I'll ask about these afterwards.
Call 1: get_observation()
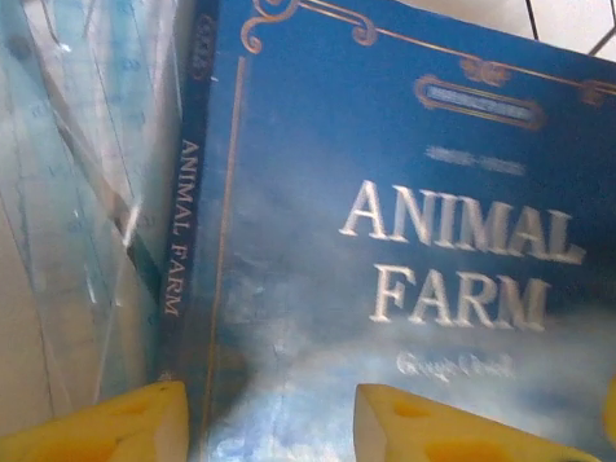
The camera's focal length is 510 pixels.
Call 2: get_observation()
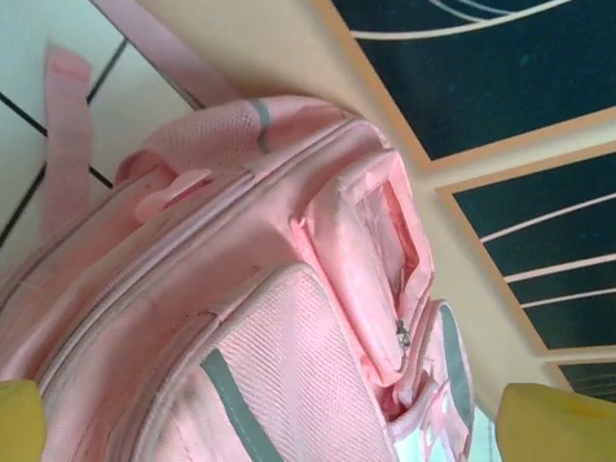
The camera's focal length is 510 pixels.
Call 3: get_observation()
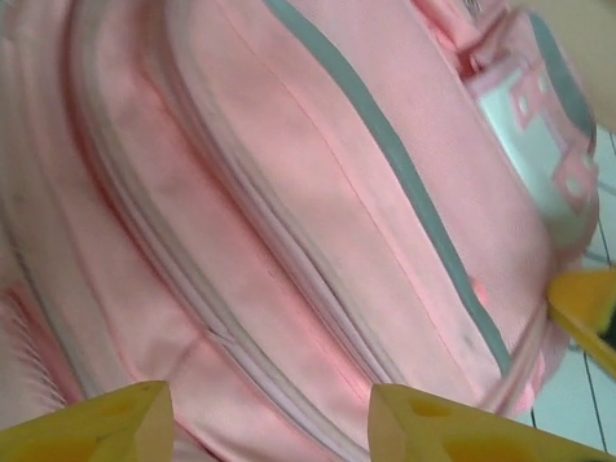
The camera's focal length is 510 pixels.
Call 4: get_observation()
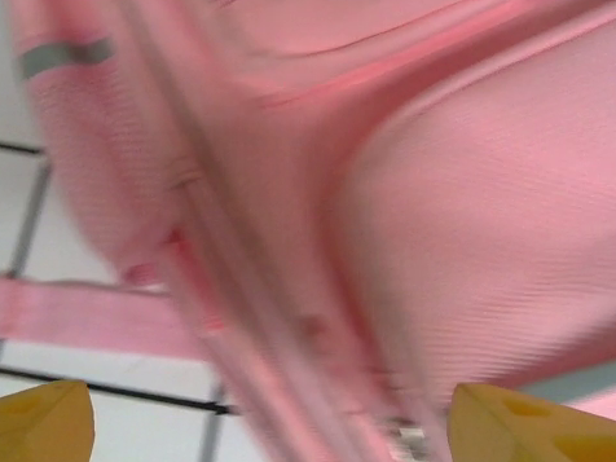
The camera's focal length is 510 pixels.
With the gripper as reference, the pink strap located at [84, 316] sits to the left.
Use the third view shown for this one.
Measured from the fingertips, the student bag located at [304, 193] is 9.7 cm away.
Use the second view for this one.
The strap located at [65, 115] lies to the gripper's left.
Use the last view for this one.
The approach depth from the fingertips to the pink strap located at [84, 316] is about 11.5 cm.
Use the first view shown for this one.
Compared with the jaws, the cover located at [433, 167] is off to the right.
